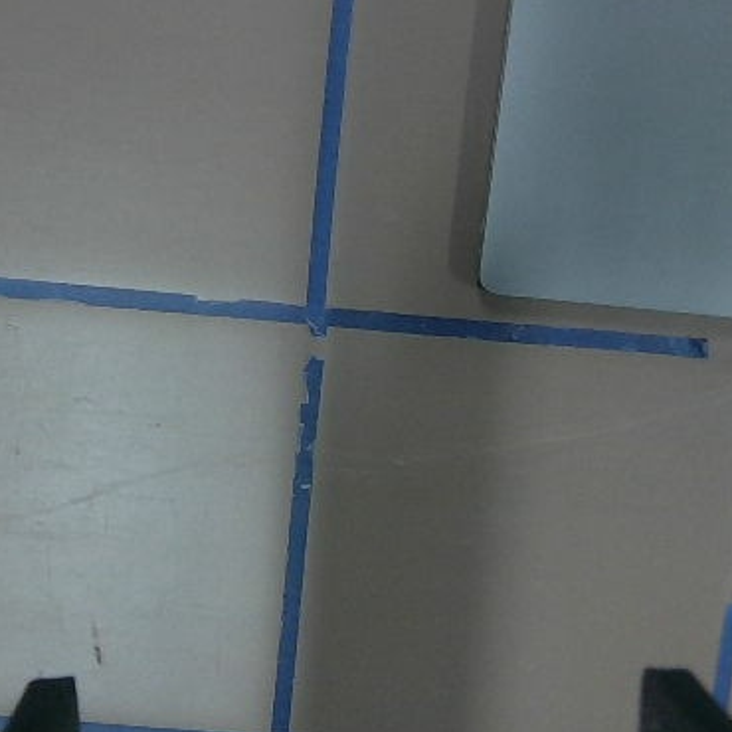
(1) To get my fingers lined up with the notebook near x=691, y=103, which way and how far do I move sideways, in centimeters? A rough figure will do. Spell it out.
Solution: Nineteen centimetres to the right
(2) Measured only along the gripper's pointing direction, how far away from the fingertips is the notebook near x=691, y=103, in centimeters? A rough figure will do. Spell it out.
Solution: Thirty-one centimetres
